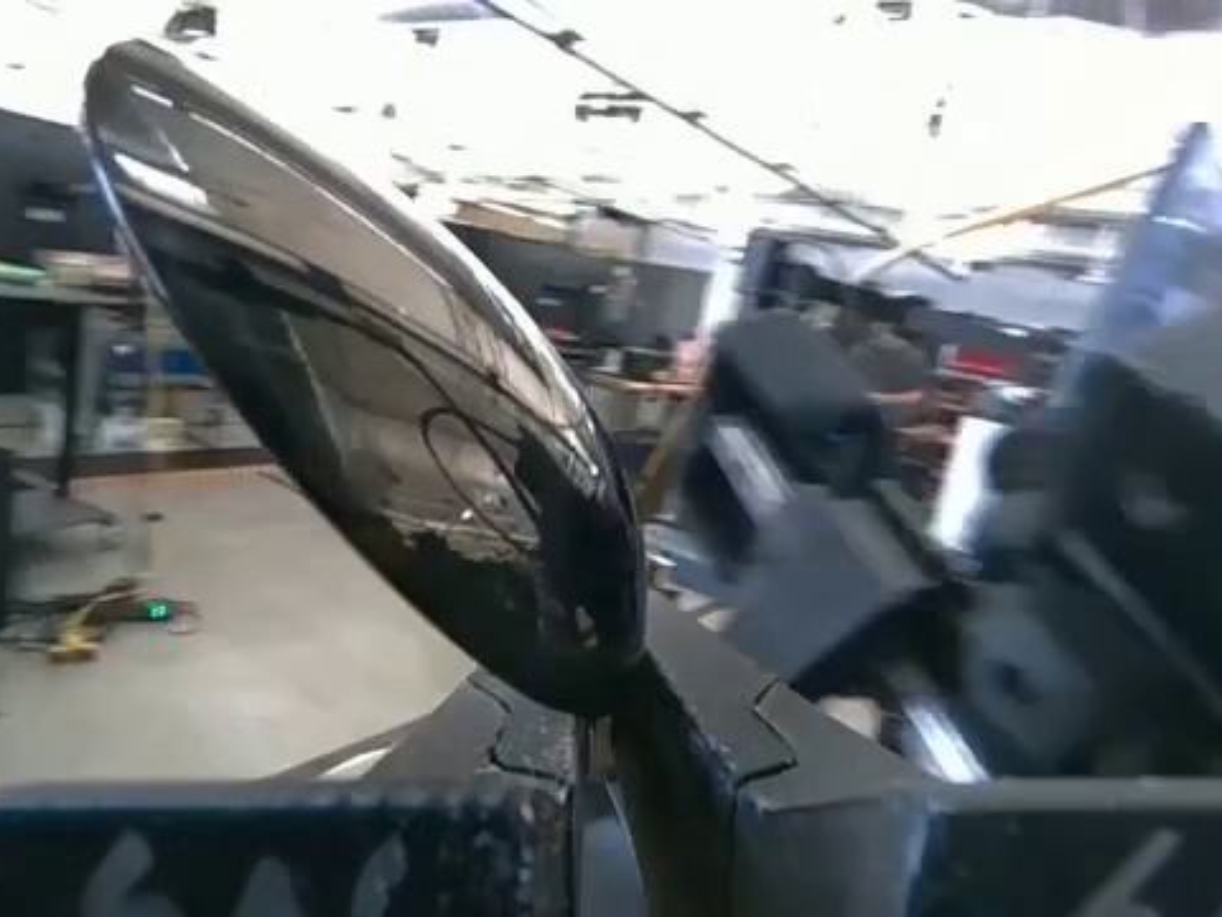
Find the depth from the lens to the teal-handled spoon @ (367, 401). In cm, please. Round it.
around 7 cm
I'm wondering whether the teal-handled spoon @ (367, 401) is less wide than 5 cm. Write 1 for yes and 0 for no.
1
